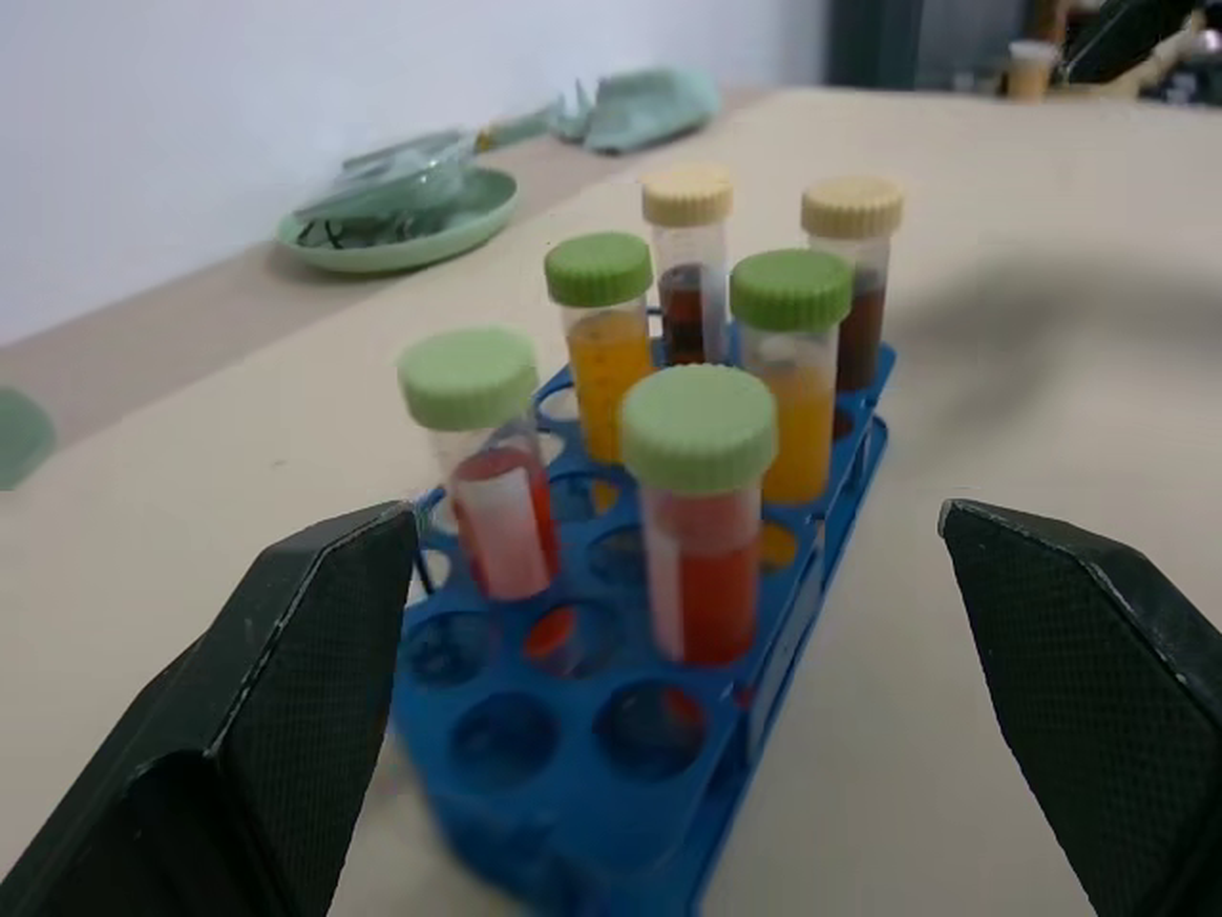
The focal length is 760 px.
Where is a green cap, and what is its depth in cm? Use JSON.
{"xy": [697, 425], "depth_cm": 15.9}
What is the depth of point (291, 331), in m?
0.505
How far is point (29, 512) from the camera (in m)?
0.368
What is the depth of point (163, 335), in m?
0.526
